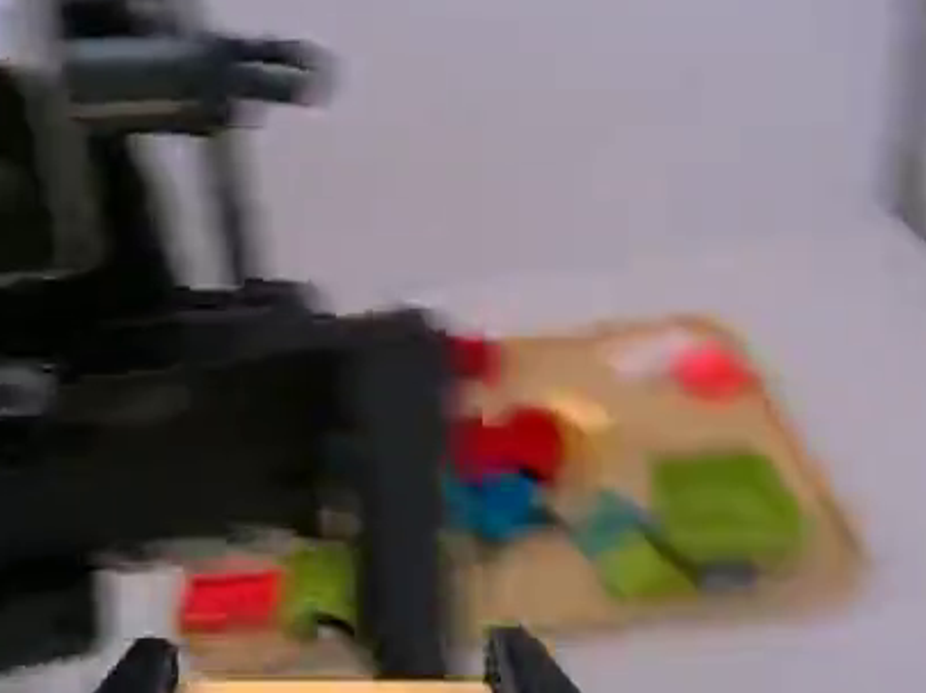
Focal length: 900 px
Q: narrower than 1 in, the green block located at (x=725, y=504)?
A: no
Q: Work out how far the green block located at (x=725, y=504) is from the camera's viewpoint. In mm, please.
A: 471
